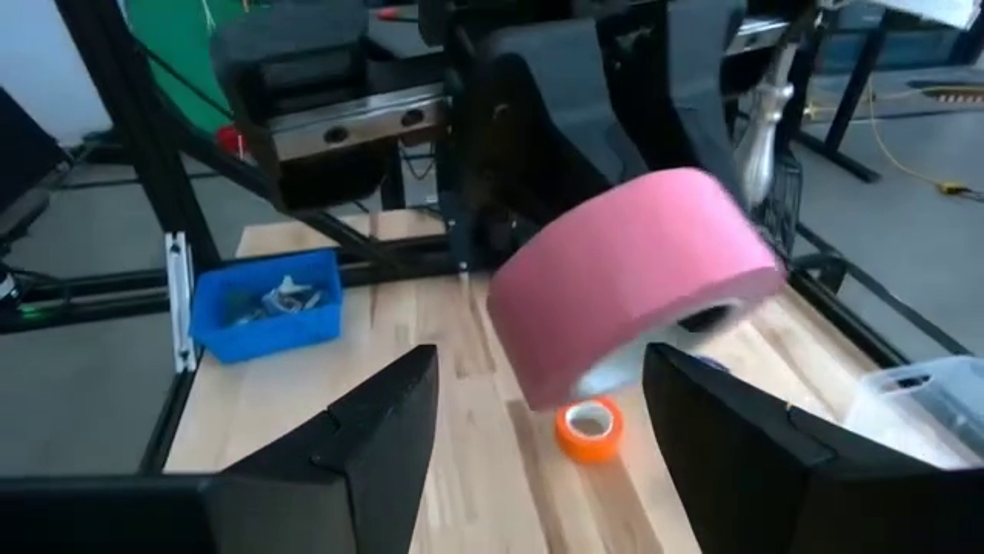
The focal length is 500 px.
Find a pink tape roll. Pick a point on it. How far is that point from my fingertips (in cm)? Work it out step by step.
Where the fingertips would meet: pixel (549, 362), depth ≈ 10.9 cm
Pink tape roll: pixel (654, 259), depth ≈ 8.8 cm
Forward = object depth - fingertip depth = 8.8 - 10.9 = -2.1 cm
Right of the fingertips ≈ 1.6 cm
Down from the fingertips ≈ -2.2 cm
Distance = √(forward² + right² + down²) = √((-2.1)² + 1.6² + (-2.2)²) = 3.4 cm
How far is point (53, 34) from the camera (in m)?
2.619
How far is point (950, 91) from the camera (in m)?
3.890
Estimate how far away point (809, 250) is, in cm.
223.9
